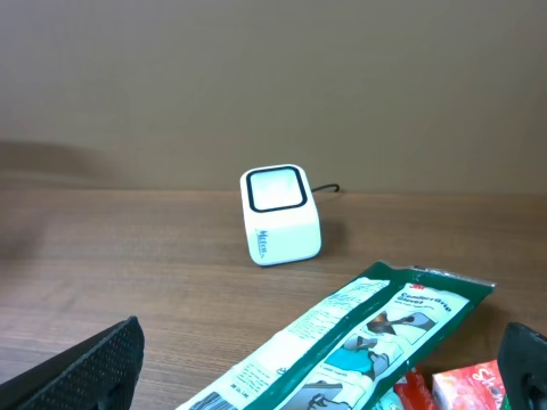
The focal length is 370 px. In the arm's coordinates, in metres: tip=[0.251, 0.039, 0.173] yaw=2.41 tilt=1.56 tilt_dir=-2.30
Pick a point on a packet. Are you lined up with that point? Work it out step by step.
Packet: pixel (331, 363)
Spot straight below the gripper: below the picture
Error right in the picture: about -0.003 m
Error up in the picture: about 0.124 m
Picture right, in the arm's axes = (cos(yaw), sin(yaw)) = (cos(2.41), sin(2.41)) = (-0.744, 0.668)
Picture up, in the arm's axes = (-sin(yaw), cos(yaw)) = (-0.668, -0.744)
Move = error right * picture right + error up * picture up = -0.003 * (-0.744, 0.668) + 0.124 * (-0.668, -0.744) = (-0.081, -0.094) m
Target = tip + move = (0.251, 0.039) + (-0.081, -0.094) = (0.170, -0.055) m
Length of the move = sqrt((-0.081)^2 + (-0.094)^2) = 0.124 m
Lined up (within 0.02 m)? 0.124 >= 0.02, so no
